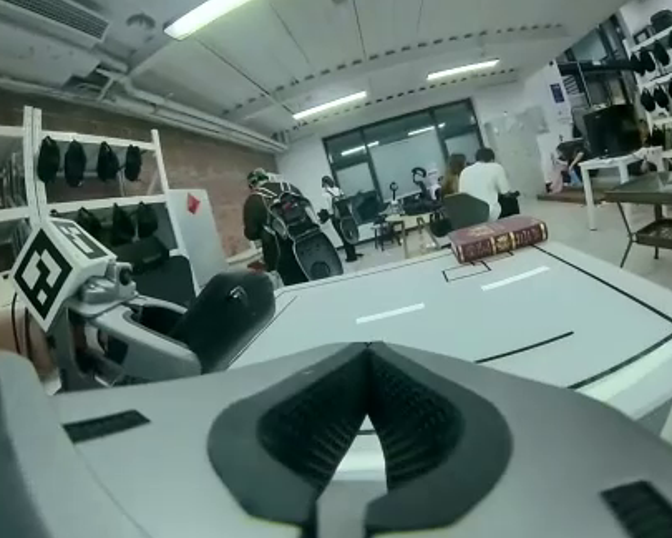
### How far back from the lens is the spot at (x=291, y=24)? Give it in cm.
176.1 centimeters.

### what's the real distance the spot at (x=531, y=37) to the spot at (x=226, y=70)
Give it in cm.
440.4 centimeters.

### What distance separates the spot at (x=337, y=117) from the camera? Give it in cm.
393.7 centimeters.

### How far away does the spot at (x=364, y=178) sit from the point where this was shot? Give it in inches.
164.7 inches.

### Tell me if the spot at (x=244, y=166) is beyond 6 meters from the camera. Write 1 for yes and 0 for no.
0

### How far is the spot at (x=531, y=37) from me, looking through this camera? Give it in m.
1.994 meters.

